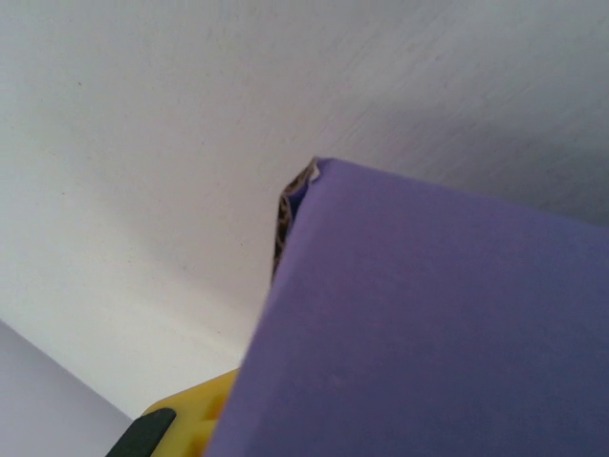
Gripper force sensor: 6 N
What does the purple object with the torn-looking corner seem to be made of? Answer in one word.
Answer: Cardboard
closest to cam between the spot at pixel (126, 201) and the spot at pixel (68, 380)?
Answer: spot at pixel (126, 201)
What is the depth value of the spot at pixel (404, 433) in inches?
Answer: 1.8
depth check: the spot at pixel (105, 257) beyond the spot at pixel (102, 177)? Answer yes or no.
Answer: yes
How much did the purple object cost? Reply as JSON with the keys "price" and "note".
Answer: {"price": null, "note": "The price can't be told from the photo."}
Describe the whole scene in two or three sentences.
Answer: A purple object with a worn corner fills much of the lower right of the view, close to the camera. Part of a yellow and dark item shows at the bottom edge, beside it. Behind them is a plain, pale surface with soft shadows.
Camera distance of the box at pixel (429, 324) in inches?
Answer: 2.0
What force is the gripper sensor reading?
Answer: The gripper force sensor reads 6 N.
